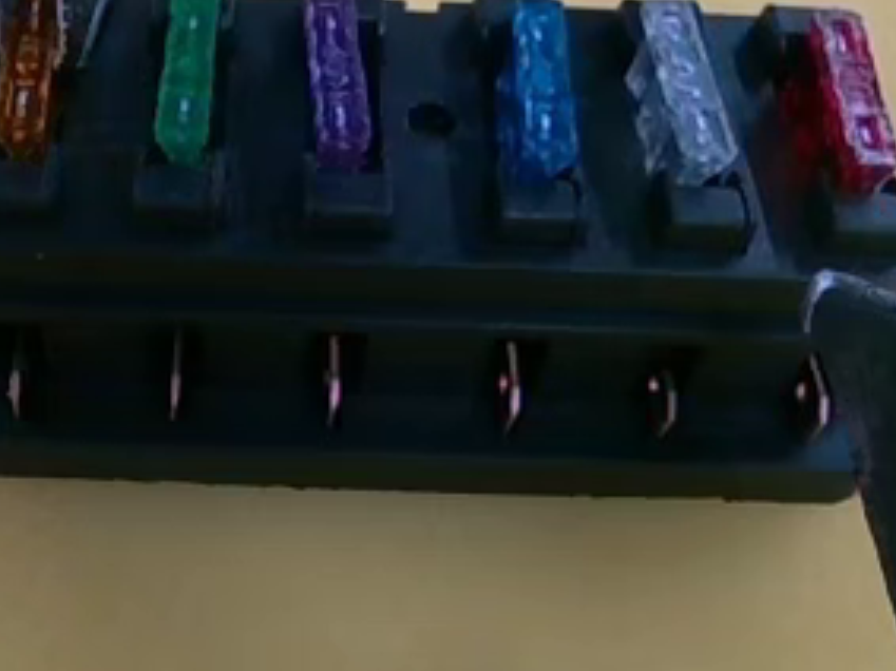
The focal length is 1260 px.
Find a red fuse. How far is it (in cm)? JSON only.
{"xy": [30, 52], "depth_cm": 11.9}
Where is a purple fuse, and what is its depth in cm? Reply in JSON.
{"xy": [340, 93], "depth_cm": 11.7}
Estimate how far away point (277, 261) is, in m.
0.113
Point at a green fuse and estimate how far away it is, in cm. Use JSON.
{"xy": [191, 4], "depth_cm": 12.3}
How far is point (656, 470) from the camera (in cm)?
12.6
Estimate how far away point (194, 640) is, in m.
0.118
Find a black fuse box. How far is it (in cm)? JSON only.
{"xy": [248, 314], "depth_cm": 11.7}
